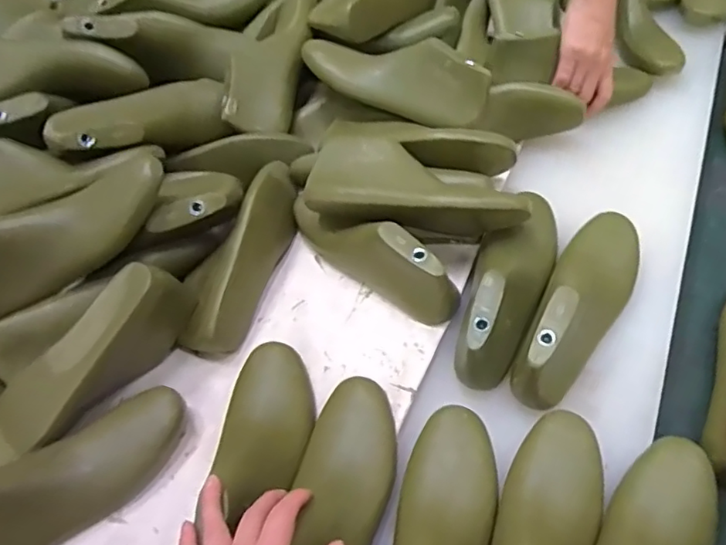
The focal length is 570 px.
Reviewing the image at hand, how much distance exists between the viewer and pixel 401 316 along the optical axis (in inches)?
25.00

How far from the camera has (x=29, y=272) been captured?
0.628m

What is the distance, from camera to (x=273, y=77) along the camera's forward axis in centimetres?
76.2

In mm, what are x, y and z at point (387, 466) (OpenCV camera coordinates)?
(23, 176, 507)

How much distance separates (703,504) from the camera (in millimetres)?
423

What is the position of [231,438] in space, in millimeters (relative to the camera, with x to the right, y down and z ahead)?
(-118, 153, 532)

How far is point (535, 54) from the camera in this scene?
744 mm

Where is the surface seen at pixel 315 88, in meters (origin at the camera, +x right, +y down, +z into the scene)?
(-0.064, -0.263, 0.833)

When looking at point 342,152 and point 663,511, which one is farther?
point 342,152

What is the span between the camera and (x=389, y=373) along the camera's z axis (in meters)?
0.586

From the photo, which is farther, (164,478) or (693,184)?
(693,184)

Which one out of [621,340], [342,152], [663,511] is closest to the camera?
[663,511]

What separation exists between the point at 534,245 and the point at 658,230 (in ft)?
0.559

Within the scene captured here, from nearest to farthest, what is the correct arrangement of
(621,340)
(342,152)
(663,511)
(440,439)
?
(663,511) < (440,439) < (621,340) < (342,152)

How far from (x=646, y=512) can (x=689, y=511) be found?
3.7cm

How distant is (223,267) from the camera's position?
642 millimetres

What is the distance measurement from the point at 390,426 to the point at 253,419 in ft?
0.430

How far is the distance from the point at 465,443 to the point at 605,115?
0.522 meters

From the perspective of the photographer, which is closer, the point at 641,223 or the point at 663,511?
the point at 663,511

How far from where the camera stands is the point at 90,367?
0.563 m

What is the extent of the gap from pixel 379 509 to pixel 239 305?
275 millimetres

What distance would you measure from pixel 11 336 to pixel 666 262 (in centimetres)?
70.1

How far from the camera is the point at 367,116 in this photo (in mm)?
750
